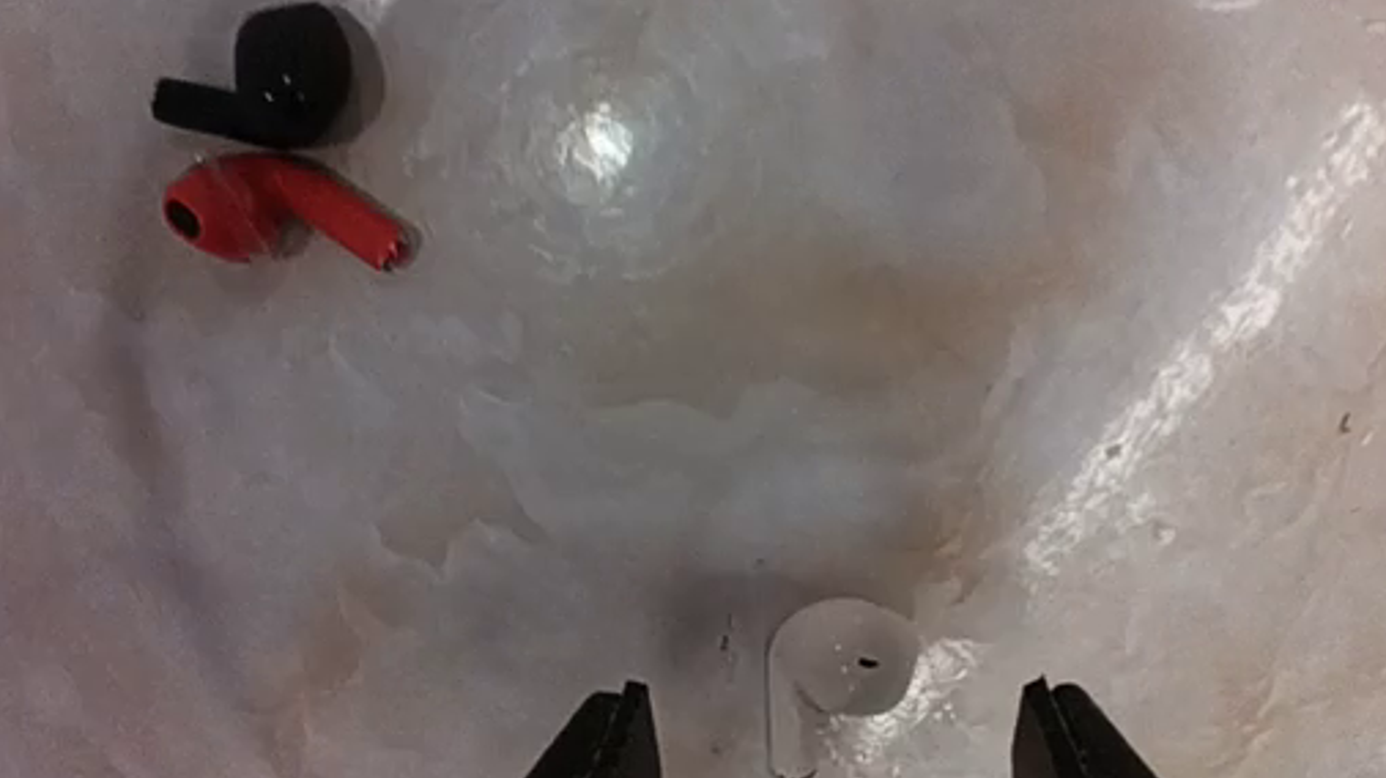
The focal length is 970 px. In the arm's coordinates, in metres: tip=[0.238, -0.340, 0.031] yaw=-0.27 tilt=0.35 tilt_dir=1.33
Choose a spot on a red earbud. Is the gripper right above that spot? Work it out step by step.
Red earbud: pixel (231, 209)
Spot straight below the gripper: (834, 629)
Offset right in the image ≈ -0.072 m
Offset up in the image ≈ 0.057 m
Image right, in the arm's axes = (cos(yaw), sin(yaw)) = (cos(-0.27), sin(-0.27)) = (0.964, -0.267)
Image up, in the arm's axes = (-sin(yaw), cos(yaw)) = (0.267, 0.964)
Move = offset right × image right + offset up × image up = -0.072 × (0.964, -0.267) + 0.057 × (0.267, 0.964) = (-0.054, 0.074) m
New position = tip + move = (0.238, -0.340) + (-0.054, 0.074) = (0.184, -0.266) m
Length of the move = √((-0.054)² + 0.074²) = 0.092 m
Lined up (within 0.02 m)? 0.092 ≥ 0.02, so no
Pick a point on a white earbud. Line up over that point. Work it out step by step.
White earbud: pixel (847, 650)
Spot straight below the gripper: (834, 629)
Offset right in the image ≈ 0.002 m
Offset up in the image ≈ -0.003 m
Image right, in the arm's axes = (cos(yaw), sin(yaw)) = (cos(-0.27), sin(-0.27)) = (0.964, -0.267)
Image up, in the arm's axes = (-sin(yaw), cos(yaw)) = (0.267, 0.964)
Move = offset right × image right + offset up × image up = 0.002 × (0.964, -0.267) + (-0.003) × (0.267, 0.964) = (0.001, -0.003) m
New position = tip + move = (0.238, -0.340) + (0.001, -0.003) = (0.239, -0.343) m
Length of the move = √(0.001² + (-0.003)²) = 0.003 m
Lined up before the move (within 0.02 m)? 0.003 < 0.02, so yes
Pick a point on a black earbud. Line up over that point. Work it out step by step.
Black earbud: pixel (291, 47)
Spot straight below the gripper: (834, 629)
Offset right in the image ≈ -0.064 m
Offset up in the image ≈ 0.076 m
Image right, in the arm's axes = (cos(yaw), sin(yaw)) = (cos(-0.27), sin(-0.27)) = (0.964, -0.267)
Image up, in the arm's axes = (-sin(yaw), cos(yaw)) = (0.267, 0.964)
Move = offset right × image right + offset up × image up = -0.064 × (0.964, -0.267) + 0.076 × (0.267, 0.964) = (-0.041, 0.090) m
New position = tip + move = (0.238, -0.340) + (-0.041, 0.090) = (0.197, -0.250) m
Length of the move = √((-0.041)² + 0.090²) = 0.099 m
Lined up before the move (within 0.02 m)? 0.099 ≥ 0.02, so no
